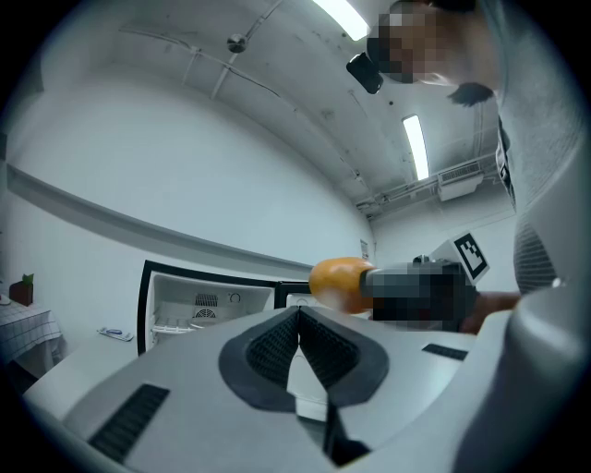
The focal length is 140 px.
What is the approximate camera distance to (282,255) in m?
1.291

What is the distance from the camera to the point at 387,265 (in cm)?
272.9

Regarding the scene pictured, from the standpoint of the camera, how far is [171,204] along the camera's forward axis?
75.4 centimetres

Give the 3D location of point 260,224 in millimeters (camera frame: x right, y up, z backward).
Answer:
(-316, 106, -1214)

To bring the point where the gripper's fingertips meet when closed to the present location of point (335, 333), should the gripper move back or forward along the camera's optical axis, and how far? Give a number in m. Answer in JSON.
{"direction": "back", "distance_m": 0.044}

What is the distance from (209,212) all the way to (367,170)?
2.553 m

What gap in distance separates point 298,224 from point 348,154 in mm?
1545

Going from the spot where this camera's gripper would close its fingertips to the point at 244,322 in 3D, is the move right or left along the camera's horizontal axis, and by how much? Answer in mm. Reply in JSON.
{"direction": "left", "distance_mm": 42}

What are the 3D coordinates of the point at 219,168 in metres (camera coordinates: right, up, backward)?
(-0.667, 0.584, -1.049)

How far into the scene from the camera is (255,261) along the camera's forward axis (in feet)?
3.875

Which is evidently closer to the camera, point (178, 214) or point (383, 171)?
point (178, 214)

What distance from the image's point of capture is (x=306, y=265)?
4.903 ft

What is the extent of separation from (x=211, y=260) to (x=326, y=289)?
106.2cm

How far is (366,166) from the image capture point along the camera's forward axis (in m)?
2.175

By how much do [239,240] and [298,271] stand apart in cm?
72.9

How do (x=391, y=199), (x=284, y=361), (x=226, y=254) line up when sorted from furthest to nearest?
(x=391, y=199)
(x=226, y=254)
(x=284, y=361)

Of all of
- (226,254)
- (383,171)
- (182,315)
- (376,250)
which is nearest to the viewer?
(182,315)

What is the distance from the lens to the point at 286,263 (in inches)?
55.02

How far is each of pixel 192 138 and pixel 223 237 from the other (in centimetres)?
96.4

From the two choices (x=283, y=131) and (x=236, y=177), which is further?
(x=283, y=131)

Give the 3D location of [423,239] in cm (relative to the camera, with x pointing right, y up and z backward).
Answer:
(259.9, -7.8, -227.4)

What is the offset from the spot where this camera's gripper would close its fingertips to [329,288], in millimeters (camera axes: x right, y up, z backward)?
(26, -1, -26)

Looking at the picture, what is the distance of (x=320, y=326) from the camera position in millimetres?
78

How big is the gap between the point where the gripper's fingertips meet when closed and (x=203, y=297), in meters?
0.572

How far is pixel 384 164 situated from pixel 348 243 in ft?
5.106

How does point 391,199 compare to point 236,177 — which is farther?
point 391,199

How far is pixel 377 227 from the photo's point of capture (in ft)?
10.366
